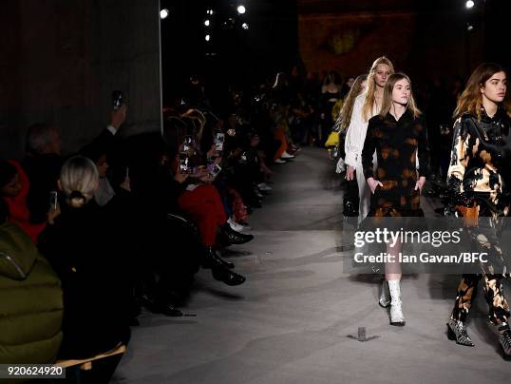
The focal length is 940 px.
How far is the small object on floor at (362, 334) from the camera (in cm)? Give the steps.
Edges: (346, 336), (379, 336)
Actual size across the view ≈ 22.6 cm
Apparent size = 379 − 346 = 33 px
Depth = focal length × actual size / apparent size = 940 × 22.6 / 33 = 643.8 cm
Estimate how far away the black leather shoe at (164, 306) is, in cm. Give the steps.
Edges: (141, 300), (183, 314)
Actual size across the view ≈ 33.8 cm
Apparent size = √((183 − 141)² + (314 − 300)²) = 44 px
Depth = focal length × actual size / apparent size = 940 × 33.8 / 44 = 722.1 cm
